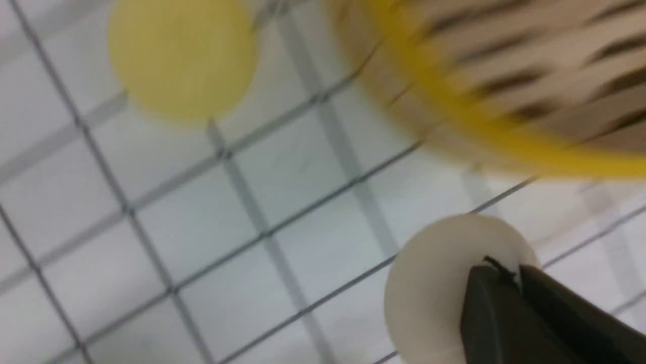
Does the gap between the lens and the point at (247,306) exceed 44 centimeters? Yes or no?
no
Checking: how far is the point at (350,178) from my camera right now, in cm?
The point at (350,178) sits about 20.3 centimeters away.
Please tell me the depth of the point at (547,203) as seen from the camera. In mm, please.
About 210 millimeters from the camera.
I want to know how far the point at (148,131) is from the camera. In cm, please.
19.4 centimeters or so.
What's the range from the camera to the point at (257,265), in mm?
It's roughly 206 millimeters from the lens.
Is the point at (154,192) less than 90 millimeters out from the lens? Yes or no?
no
